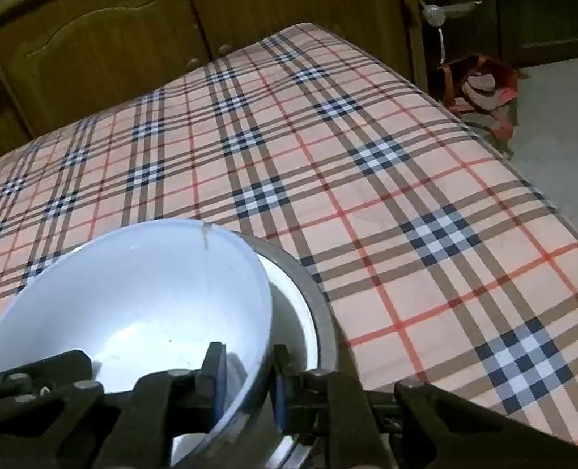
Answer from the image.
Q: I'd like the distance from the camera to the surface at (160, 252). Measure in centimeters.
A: 16.6 centimeters.
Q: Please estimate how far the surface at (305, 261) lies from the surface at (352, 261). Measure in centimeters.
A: 2.9 centimeters.
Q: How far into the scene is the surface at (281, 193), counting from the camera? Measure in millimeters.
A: 316 millimeters.
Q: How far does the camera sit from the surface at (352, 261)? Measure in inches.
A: 9.8 inches.
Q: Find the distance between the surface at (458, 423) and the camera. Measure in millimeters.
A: 74 millimeters.
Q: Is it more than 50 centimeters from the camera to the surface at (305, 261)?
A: Nope.
